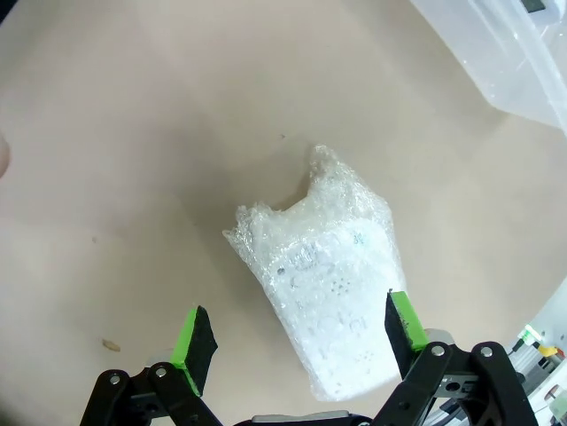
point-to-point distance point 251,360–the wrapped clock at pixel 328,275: 0.131 m
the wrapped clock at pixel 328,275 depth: 0.172 m
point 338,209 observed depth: 0.166 m
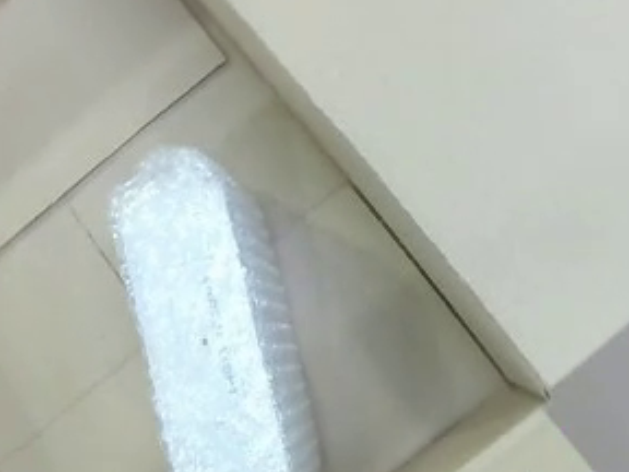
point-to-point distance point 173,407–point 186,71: 0.185 m
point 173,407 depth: 0.302 m
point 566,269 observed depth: 0.263 m
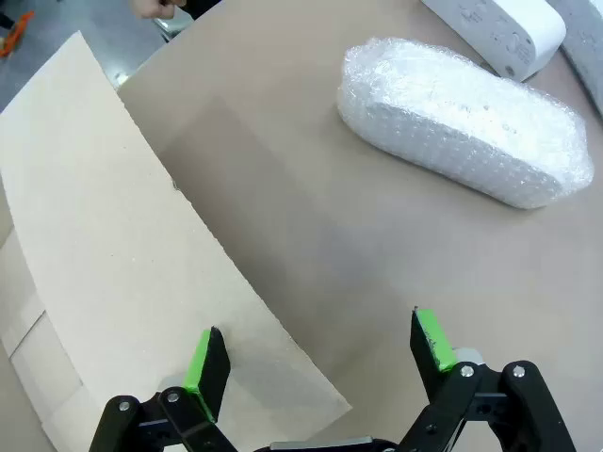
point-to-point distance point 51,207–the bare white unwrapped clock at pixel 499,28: 0.334 m
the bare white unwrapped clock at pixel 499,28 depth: 0.193 m
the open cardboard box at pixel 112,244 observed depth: 0.155 m
